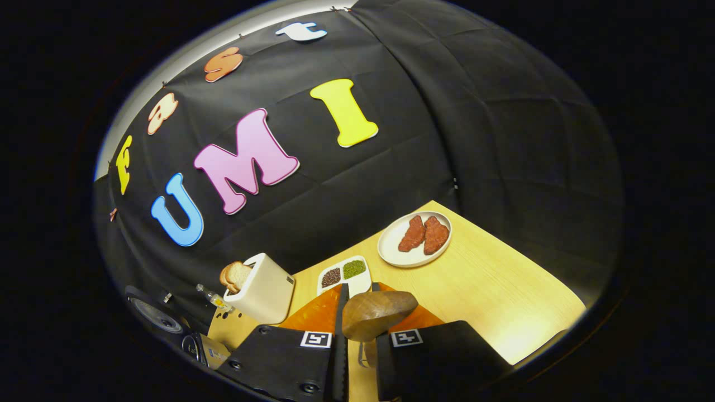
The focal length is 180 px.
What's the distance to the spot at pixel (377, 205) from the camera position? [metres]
The z-distance from the camera to the spot at pixel (377, 205) is 0.706 metres.
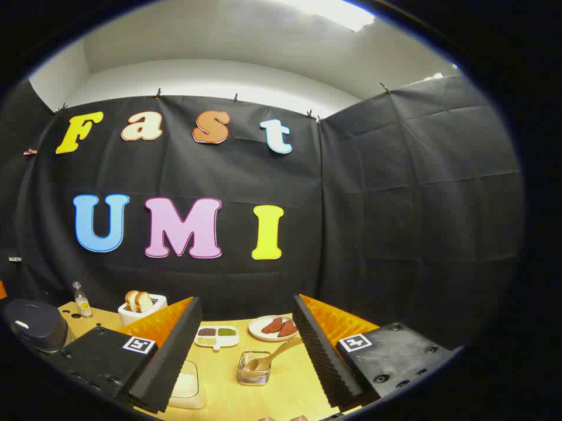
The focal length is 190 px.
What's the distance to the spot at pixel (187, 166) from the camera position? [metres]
The z-distance from the camera to the spot at pixel (187, 166) is 0.785 metres.
